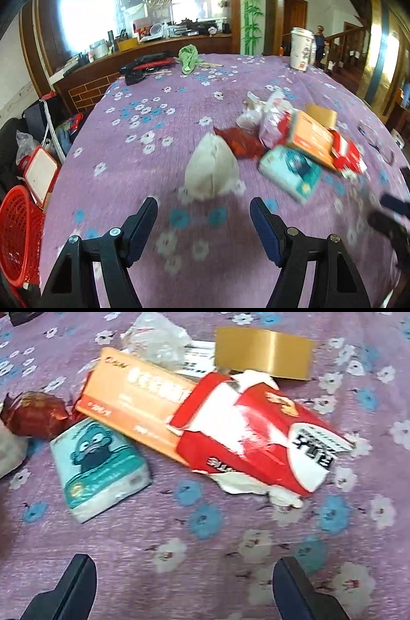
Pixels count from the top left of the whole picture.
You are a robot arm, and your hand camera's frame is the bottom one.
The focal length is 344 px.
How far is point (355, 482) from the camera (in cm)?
18.3
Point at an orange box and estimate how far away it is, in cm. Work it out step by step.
Location: (135, 404)
Opposite edges: (129, 437), (162, 367)
Size in the image = √((162 − 129)² + (437 − 367)²) = 77 px
Real size ≈ 4.8 cm
Depth = focal length × real size ÷ size in the image = 344 × 4.8 ÷ 77 = 21.4 cm
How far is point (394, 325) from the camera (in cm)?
28.4
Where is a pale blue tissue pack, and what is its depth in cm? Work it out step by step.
Location: (101, 471)
Opposite edges: (60, 484), (132, 443)
Size in the image = √((132 − 60)² + (484 − 443)²) = 83 px
Real size ≈ 5.3 cm
Depth = focal length × real size ÷ size in the image = 344 × 5.3 ÷ 83 = 22.0 cm
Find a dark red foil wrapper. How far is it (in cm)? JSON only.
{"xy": [37, 415], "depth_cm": 24.7}
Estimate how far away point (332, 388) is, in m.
0.24
